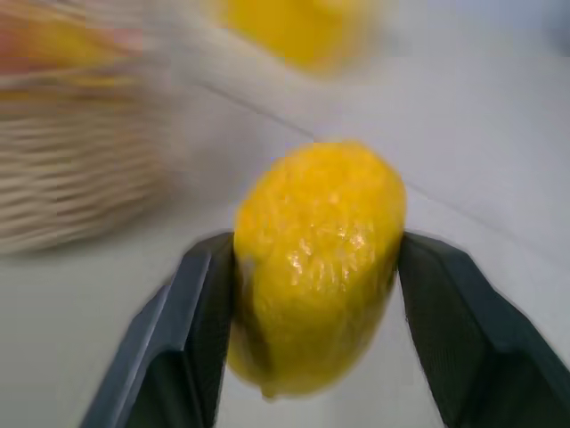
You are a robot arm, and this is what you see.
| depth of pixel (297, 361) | 81 mm |
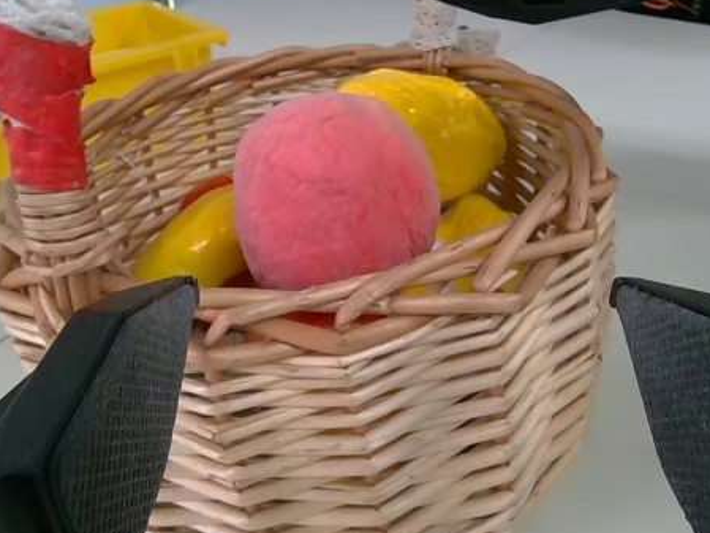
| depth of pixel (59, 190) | 129 mm |
